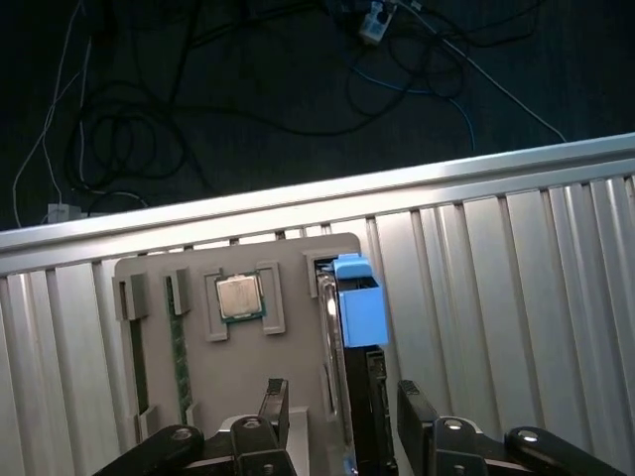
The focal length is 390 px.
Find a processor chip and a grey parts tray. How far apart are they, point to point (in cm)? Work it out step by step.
Processor chip: at (239, 292), depth: about 31.7 cm
Grey parts tray: at (219, 319), depth: about 31.9 cm
Difference in the image plane: about 2.8 cm
Depth difference = 31.9 - 31.7 = 0.2 cm
Distance = sqrt(difference in the image plane^2 + depth difference^2) = sqrt(2.8^2 + 0.2^2) = 2.8 cm
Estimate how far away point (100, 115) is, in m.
1.169
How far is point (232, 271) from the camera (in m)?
0.325
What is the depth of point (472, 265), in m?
0.344
